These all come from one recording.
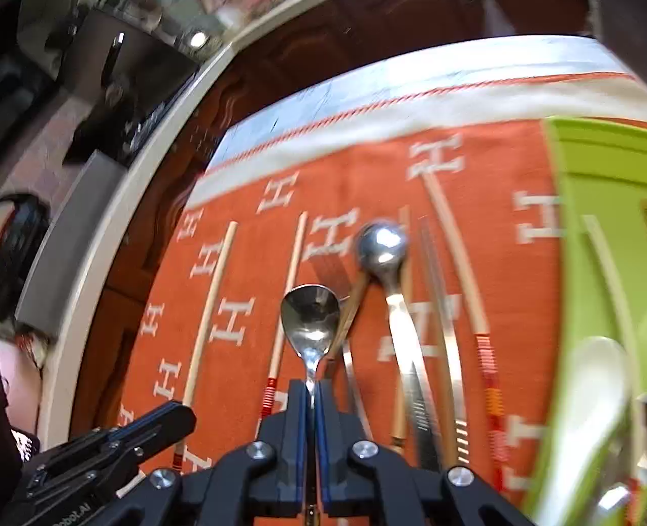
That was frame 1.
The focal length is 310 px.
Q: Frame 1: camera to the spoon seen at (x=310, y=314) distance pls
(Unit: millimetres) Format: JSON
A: {"answer_mm": 142}
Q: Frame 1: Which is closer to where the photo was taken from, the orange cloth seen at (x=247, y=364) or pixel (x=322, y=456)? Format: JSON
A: {"answer": "pixel (x=322, y=456)"}
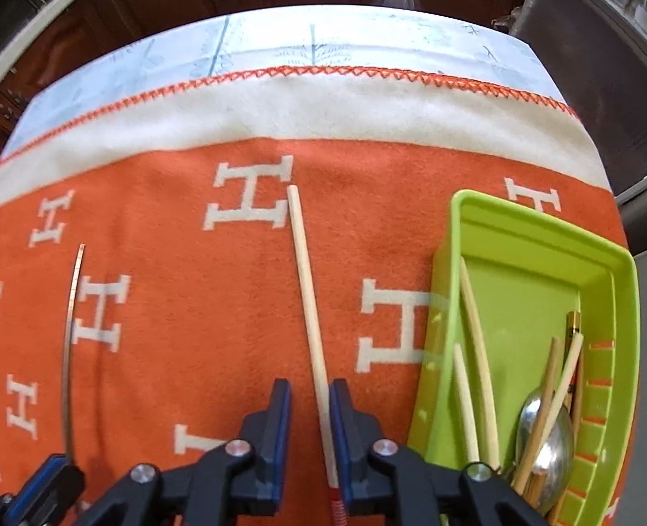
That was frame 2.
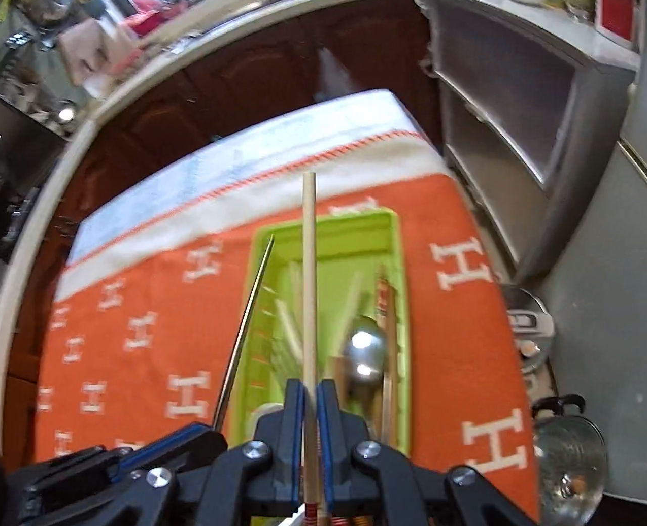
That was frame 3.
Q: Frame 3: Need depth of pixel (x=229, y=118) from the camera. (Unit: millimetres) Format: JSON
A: {"answer_mm": 911}
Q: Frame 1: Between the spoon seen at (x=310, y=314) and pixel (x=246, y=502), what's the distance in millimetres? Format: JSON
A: {"answer_mm": 94}
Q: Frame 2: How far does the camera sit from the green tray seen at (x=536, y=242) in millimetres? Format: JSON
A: {"answer_mm": 127}
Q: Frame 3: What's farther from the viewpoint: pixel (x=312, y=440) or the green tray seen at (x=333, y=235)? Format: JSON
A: {"answer": "green tray seen at (x=333, y=235)"}
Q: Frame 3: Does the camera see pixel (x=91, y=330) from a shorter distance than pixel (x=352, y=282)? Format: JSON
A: {"answer": false}
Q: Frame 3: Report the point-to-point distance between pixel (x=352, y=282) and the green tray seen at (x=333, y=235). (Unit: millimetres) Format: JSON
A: {"answer_mm": 43}
